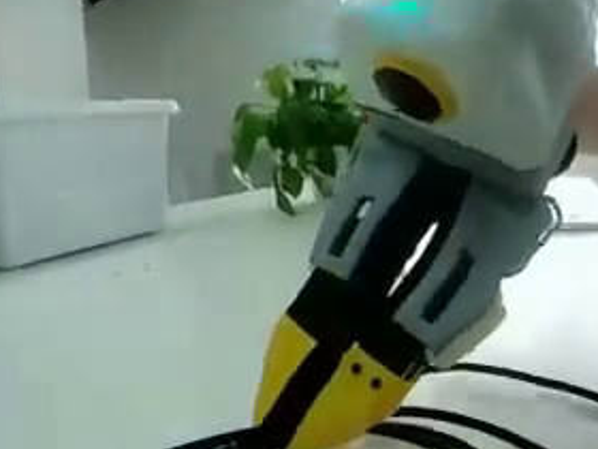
From the camera, the white worktop at (88, 353) is more distant than point (496, 107) by 174 millimeters.
A straight line from point (163, 212) to the white worktop at (88, 353) would be 537 millimeters long.
Looking through the camera, point (139, 20) is about 3456 millimeters away.
Seen from the camera, point (163, 212) lies further off than point (502, 208) by about 659 millimeters.
